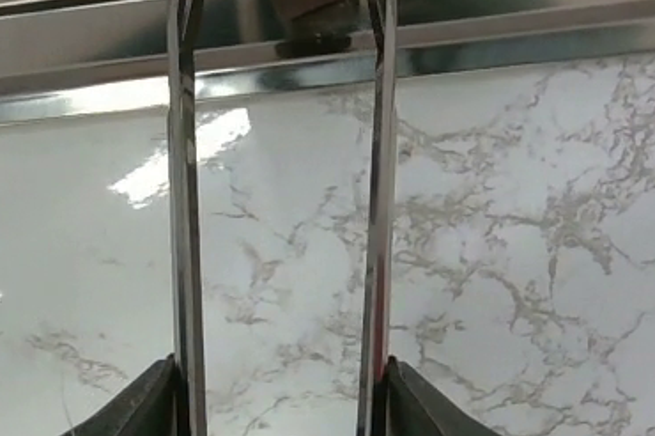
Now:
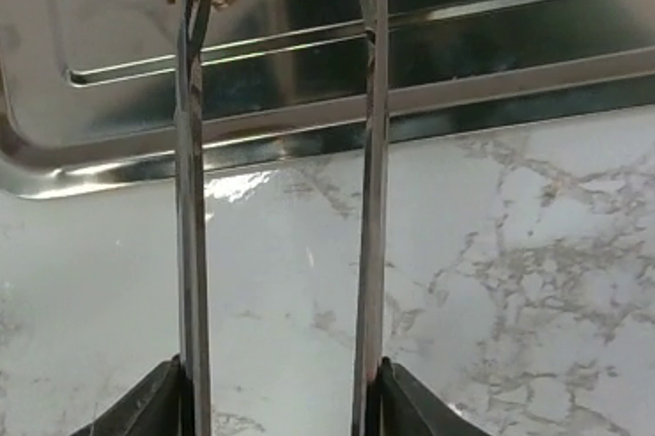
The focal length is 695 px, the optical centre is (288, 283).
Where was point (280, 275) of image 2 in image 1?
[145, 223]
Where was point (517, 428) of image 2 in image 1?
hidden
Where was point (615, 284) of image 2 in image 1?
[464, 241]
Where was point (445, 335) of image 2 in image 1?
[303, 287]
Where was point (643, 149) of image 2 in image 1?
[493, 112]
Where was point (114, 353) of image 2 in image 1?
out of view
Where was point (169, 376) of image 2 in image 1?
on the gripper
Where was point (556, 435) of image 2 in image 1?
hidden
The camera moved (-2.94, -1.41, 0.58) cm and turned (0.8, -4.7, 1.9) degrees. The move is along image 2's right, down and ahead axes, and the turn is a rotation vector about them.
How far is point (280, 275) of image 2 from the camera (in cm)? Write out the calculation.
In image 1: (145, 223)
Lens distortion: small
Without the rotation = (145, 223) rotated by (-0.8, 4.7, -1.9) degrees = (202, 237)
Disparity in x = 202 - 280 = -78 px
Pixels from centre = 202 - 288 = -86 px
Depth = (focal length * move right - pixels from centre * move ahead) / disparity = (695 * (-2.94) - (-86) * 0.58) / (-78) = (-2043.3 - (-49.88)) / (-78) = -1993.42 / (-78) = 25.6 cm
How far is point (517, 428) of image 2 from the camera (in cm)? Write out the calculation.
In image 1: hidden, so can't triangulate
Estimated depth: about 24.5 cm
